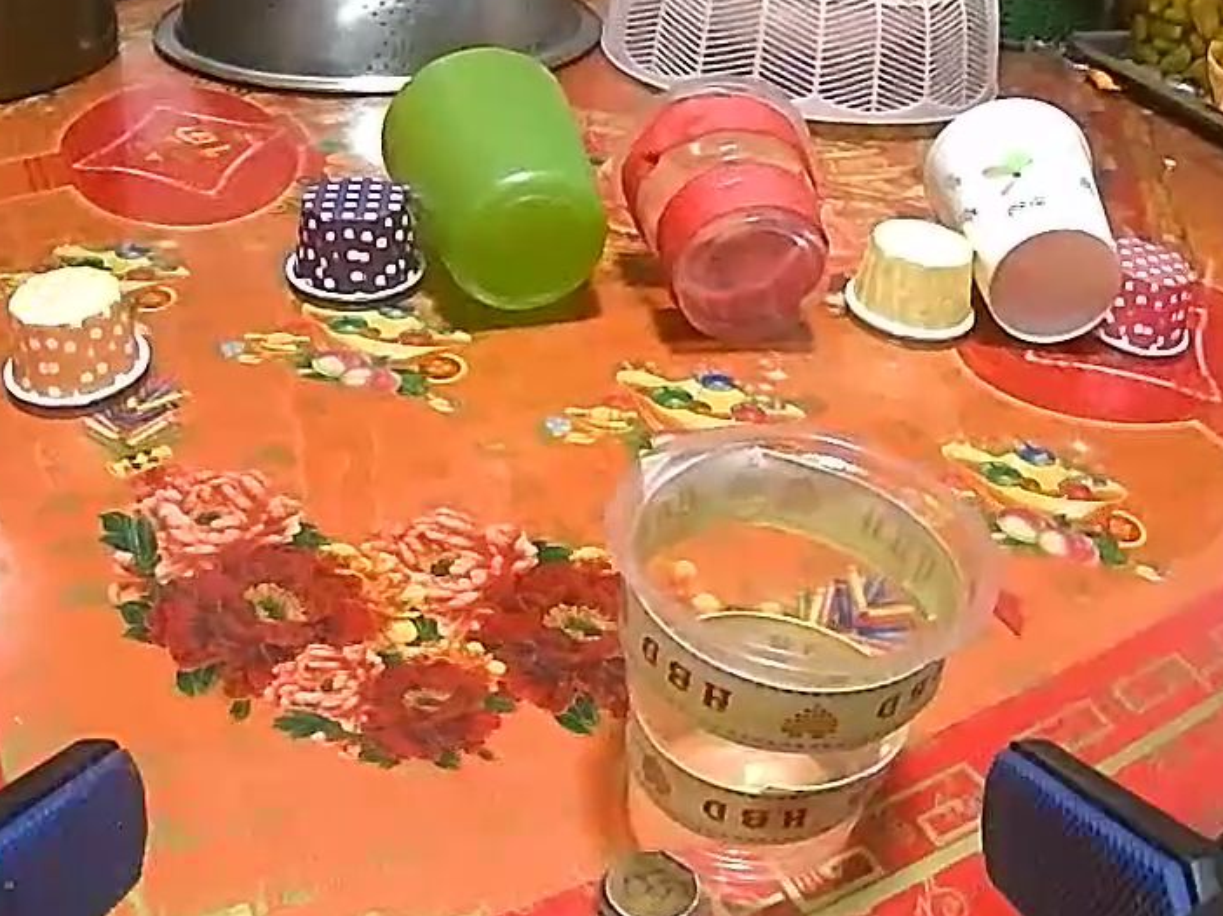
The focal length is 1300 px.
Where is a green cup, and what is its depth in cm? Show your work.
Location: (495, 204)
Endpoints: (420, 218), (582, 141)
Size in the image = sqrt((582 - 420)^2 + (218 - 141)^2) = 179 px
Real size ≈ 6.2 cm
Depth = focal length * real size / size in the image = 1300 * 6.2 / 179 = 45.0 cm
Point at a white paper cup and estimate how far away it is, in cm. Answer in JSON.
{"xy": [1023, 216], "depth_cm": 43.5}
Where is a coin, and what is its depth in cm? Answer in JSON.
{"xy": [648, 895], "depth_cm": 25.9}
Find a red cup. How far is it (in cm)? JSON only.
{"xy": [725, 213], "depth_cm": 41.4}
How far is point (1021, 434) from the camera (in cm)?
41.5
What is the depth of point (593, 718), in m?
0.305
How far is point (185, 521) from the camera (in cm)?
35.4
